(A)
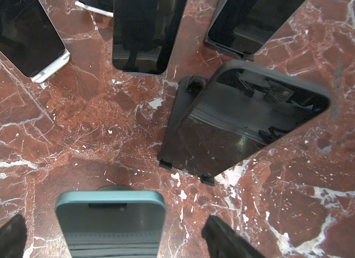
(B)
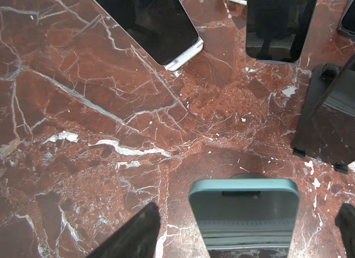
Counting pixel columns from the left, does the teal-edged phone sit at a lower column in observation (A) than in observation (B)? Yes.
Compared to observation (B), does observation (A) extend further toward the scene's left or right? Right.
